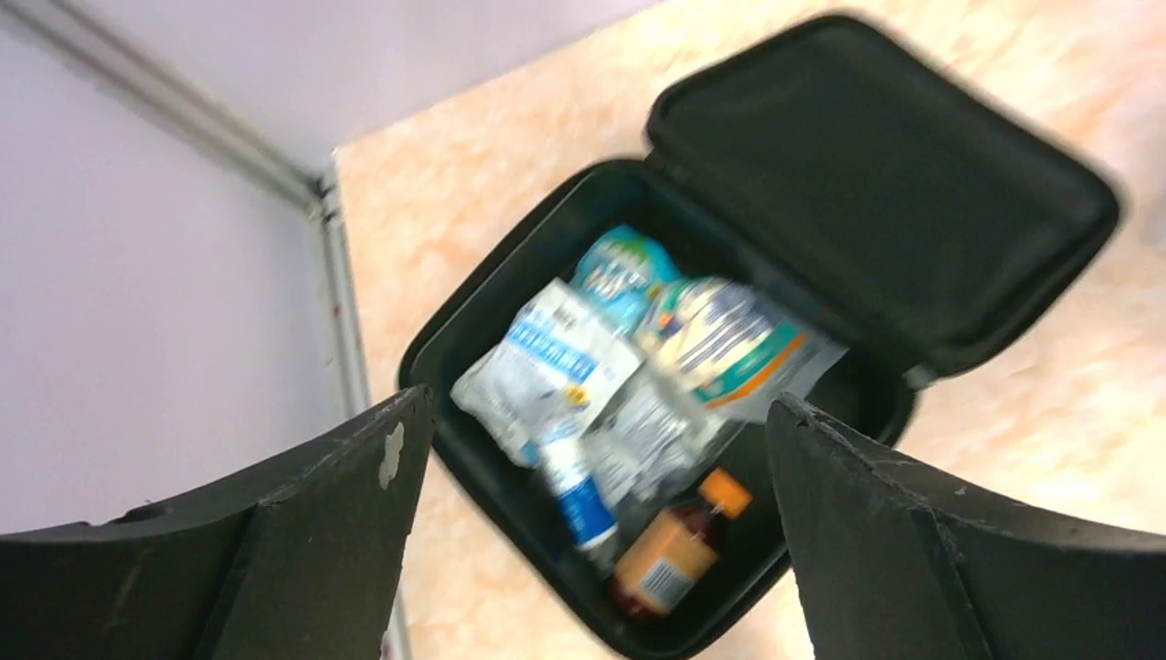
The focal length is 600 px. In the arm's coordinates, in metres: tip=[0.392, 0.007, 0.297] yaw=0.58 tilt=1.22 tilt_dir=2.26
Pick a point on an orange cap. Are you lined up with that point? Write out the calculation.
Orange cap: at (722, 491)
Spot straight below the gripper: (701, 485)
Gap right in the picture ≈ 0.013 m
Gap up in the picture ≈ -0.005 m
Picture right, in the arm's axes = (cos(yaw), sin(yaw)) = (cos(0.58), sin(0.58)) = (0.836, 0.548)
Picture up, in the arm's axes = (-sin(yaw), cos(yaw)) = (-0.548, 0.836)
Move = gap right × picture right + gap up × picture up = 0.013 × (0.836, 0.548) + (-0.005) × (-0.548, 0.836) = (0.014, 0.003) m
New position = tip + move = (0.392, 0.007) + (0.014, 0.003) = (0.406, 0.010) m
Length of the move = √(0.014² + 0.003²) = 0.014 m
Lined up (within 0.02 m)? 0.014 < 0.02, so yes
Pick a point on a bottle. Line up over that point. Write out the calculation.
Bottle: at (666, 563)
Spot straight below the gripper: (701, 485)
Gap right in the picture ≈ -0.022 m
Gap up in the picture ≈ -0.045 m
Picture right, in the arm's axes = (cos(yaw), sin(yaw)) = (cos(0.58), sin(0.58)) = (0.836, 0.548)
Picture up, in the arm's axes = (-sin(yaw), cos(yaw)) = (-0.548, 0.836)
Move = gap right × picture right + gap up × picture up = -0.022 × (0.836, 0.548) + (-0.045) × (-0.548, 0.836) = (0.006, -0.050) m
New position = tip + move = (0.392, 0.007) + (0.006, -0.050) = (0.398, -0.043) m
Length of the move = √(0.006² + (-0.050)²) = 0.050 m
Lined up before the move (within 0.02 m)? 0.050 ≥ 0.02, so no
